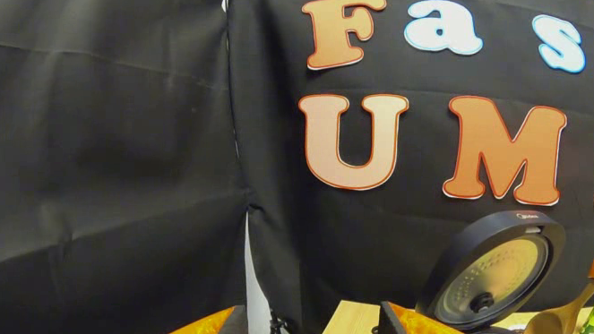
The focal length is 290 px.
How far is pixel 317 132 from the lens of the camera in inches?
35.55

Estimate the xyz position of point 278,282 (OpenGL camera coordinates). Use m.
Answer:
(-0.076, -0.508, -1.029)

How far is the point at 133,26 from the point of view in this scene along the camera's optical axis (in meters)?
0.562

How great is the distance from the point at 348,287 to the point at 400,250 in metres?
0.272

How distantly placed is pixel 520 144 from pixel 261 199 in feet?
2.828

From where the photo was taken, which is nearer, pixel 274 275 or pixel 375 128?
pixel 375 128

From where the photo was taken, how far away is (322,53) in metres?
0.865

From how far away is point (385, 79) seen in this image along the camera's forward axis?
0.774m

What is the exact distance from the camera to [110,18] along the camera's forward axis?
483 mm

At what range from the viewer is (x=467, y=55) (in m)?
0.650

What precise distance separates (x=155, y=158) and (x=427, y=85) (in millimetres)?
753

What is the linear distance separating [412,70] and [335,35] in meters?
0.285

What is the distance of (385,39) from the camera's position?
0.763m

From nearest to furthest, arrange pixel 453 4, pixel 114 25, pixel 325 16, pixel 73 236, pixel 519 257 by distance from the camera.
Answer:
pixel 519 257
pixel 73 236
pixel 114 25
pixel 453 4
pixel 325 16

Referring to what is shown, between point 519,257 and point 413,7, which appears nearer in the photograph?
point 519,257

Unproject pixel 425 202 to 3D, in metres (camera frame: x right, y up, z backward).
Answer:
(0.362, -0.111, -0.746)

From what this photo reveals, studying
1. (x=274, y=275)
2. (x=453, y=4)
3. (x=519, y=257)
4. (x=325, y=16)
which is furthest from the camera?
(x=274, y=275)

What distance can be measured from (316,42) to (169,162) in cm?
62.4

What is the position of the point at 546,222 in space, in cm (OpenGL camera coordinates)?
(32.6, -7.4, -26.1)

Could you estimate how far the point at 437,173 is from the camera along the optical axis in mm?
724

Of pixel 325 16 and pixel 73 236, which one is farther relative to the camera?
pixel 325 16

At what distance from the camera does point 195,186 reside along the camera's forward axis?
77.6 cm

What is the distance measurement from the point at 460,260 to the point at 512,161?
0.529m
